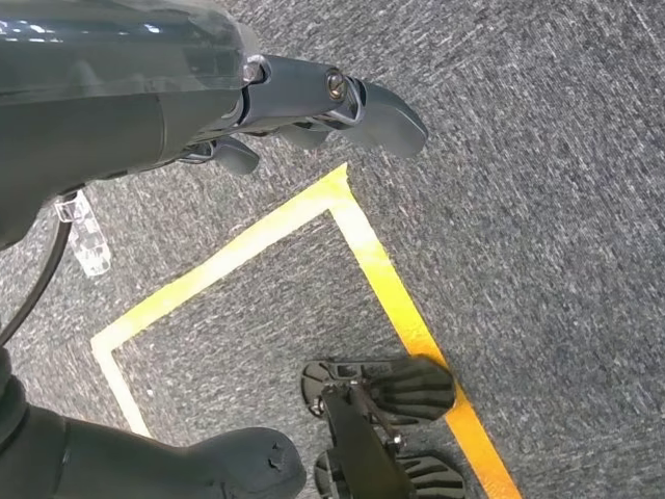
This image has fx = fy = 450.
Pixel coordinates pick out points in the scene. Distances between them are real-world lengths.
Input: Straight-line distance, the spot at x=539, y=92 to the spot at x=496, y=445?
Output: Roughly 41.6 cm.
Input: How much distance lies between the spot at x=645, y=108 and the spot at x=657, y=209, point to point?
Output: 10.3 cm
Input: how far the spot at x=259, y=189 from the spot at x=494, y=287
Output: Best guess: 33.0 cm.
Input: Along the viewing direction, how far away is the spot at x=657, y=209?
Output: Estimated at 48.0 cm.
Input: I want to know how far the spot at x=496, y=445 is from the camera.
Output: 56.1 cm.
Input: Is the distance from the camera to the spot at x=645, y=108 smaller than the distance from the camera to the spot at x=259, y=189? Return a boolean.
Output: True
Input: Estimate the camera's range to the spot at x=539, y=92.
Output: The camera is 50.2 cm from the spot at x=539, y=92.
